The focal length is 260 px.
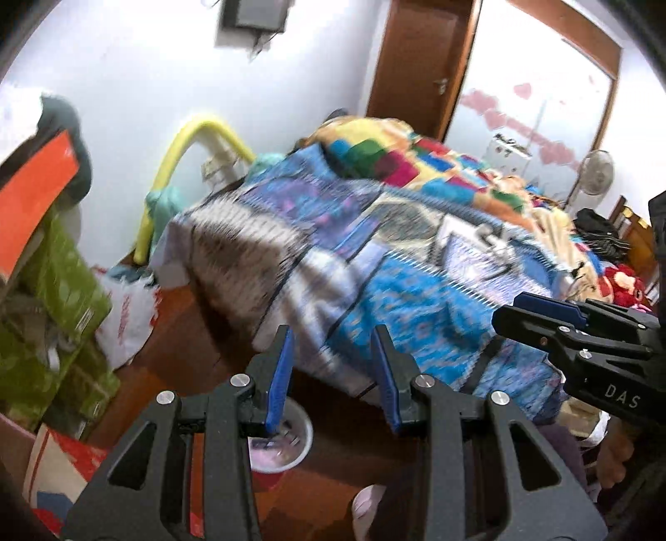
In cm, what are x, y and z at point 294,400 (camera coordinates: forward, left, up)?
(66.2, 11.4, -37.8)

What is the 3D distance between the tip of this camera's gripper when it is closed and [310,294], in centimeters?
26.5

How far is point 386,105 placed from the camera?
95.94 inches

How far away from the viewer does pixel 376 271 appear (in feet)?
1.375

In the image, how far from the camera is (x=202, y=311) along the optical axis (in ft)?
1.993

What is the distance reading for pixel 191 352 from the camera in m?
0.694

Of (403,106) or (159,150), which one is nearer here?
(159,150)

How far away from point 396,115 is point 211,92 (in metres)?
2.268

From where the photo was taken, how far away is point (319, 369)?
420 mm

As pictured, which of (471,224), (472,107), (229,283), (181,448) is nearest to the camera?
(181,448)

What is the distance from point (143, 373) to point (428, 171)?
3.824ft

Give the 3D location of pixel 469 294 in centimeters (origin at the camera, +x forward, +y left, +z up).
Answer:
(41.9, -24.7, -4.8)

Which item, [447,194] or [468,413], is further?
[447,194]

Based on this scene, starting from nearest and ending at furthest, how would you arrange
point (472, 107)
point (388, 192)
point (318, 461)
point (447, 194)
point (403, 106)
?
point (318, 461) < point (447, 194) < point (388, 192) < point (472, 107) < point (403, 106)

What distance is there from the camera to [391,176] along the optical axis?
2.585 ft

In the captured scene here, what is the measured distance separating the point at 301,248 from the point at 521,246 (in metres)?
0.643

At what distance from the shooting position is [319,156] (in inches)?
32.01

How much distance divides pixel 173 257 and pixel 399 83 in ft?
9.399

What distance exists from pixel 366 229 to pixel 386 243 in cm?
5.2

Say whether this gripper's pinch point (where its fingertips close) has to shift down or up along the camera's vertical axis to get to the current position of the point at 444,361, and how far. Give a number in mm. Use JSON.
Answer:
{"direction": "down", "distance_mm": 122}

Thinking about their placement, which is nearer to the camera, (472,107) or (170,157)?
(170,157)

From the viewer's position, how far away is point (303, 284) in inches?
15.21

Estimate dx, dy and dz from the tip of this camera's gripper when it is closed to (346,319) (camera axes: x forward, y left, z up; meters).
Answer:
(0.260, -0.020, -0.044)

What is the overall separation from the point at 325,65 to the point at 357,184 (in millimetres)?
1475

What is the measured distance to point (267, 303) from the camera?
0.385 m

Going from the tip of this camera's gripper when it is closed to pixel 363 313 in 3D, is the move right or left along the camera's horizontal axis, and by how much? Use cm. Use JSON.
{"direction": "right", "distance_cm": 4.7}

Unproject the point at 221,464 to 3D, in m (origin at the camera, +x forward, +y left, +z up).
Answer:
(0.045, 0.028, -0.049)
